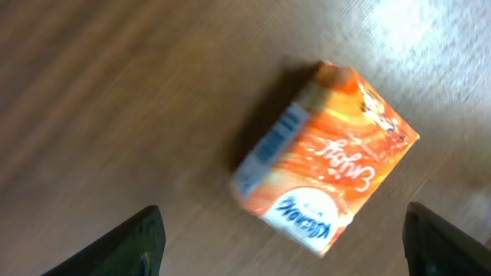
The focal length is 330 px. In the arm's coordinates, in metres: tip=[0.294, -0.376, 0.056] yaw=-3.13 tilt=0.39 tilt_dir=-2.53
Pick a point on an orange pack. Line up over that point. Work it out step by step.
Orange pack: pixel (319, 164)
Where the gripper would land: (241, 147)
Gap right in the picture ≈ 0.028 m
Gap up in the picture ≈ 0.001 m
Picture right, in the arm's axes = (cos(yaw), sin(yaw)) = (cos(-3.13), sin(-3.13)) = (-1.000, -0.012)
Picture up, in the arm's axes = (-sin(yaw), cos(yaw)) = (0.012, -1.000)
Move = gap right × picture right + gap up × picture up = 0.028 × (-1.000, -0.012) + 0.001 × (0.012, -1.000) = (-0.028, -0.001) m
Target = tip + move = (0.294, -0.376) + (-0.028, -0.001) = (0.266, -0.377) m
Distance to move = √((-0.028)² + (-0.001)²) = 0.028 m
Already lined up (within 0.02 m)? 0.028 ≥ 0.02, so no
